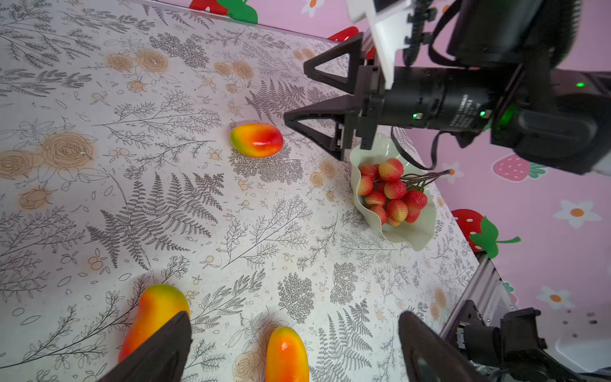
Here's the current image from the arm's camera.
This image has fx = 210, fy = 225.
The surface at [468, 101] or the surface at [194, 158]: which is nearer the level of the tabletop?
the surface at [194, 158]

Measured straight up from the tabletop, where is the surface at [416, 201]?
7.1 centimetres

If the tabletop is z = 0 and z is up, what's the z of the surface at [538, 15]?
29.5 centimetres

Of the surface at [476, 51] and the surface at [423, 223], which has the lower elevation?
the surface at [423, 223]

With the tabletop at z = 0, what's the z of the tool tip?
19.8 centimetres

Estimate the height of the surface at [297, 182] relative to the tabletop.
0.0 centimetres

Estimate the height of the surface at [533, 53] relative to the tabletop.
28.5 centimetres

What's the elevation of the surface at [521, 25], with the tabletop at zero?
28.8 centimetres

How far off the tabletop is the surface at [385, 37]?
23.6 centimetres

